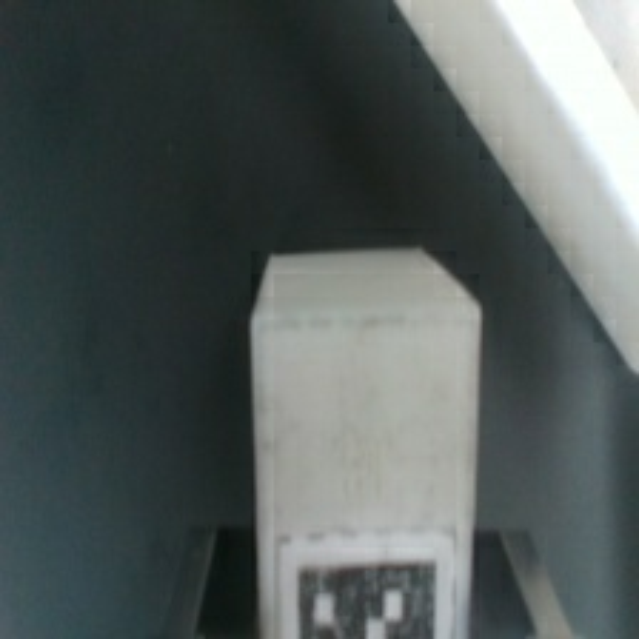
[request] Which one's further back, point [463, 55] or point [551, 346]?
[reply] point [551, 346]
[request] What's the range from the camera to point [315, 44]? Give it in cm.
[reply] 8
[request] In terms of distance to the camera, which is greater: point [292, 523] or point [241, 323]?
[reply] point [241, 323]
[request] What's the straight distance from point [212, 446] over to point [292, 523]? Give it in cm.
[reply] 4
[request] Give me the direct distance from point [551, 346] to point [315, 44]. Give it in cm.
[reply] 6
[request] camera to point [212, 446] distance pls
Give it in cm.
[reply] 9
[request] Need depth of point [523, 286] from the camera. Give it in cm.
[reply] 9
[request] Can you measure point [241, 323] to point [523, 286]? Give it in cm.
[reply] 6
